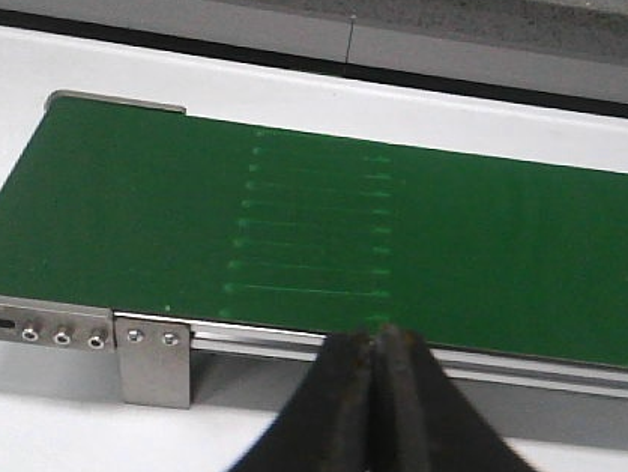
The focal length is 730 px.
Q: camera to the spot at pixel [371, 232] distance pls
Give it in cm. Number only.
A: 39.1
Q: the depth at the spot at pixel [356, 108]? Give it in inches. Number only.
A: 22.9
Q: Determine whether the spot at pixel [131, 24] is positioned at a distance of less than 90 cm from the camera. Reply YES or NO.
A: YES
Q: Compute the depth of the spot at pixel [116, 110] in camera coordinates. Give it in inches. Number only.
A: 17.3
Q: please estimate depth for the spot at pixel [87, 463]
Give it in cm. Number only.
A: 36.4
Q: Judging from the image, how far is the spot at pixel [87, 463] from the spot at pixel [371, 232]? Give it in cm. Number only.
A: 17.7
